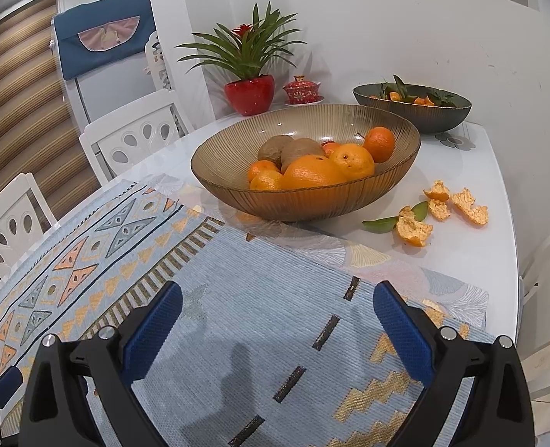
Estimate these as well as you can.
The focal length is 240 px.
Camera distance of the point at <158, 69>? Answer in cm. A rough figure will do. 72 centimetres
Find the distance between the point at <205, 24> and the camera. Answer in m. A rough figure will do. 0.56 metres
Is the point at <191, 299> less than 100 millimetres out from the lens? no
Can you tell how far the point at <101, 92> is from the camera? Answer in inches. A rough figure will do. 30 inches
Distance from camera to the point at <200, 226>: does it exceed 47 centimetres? no
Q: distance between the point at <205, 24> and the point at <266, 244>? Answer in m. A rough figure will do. 0.79 metres
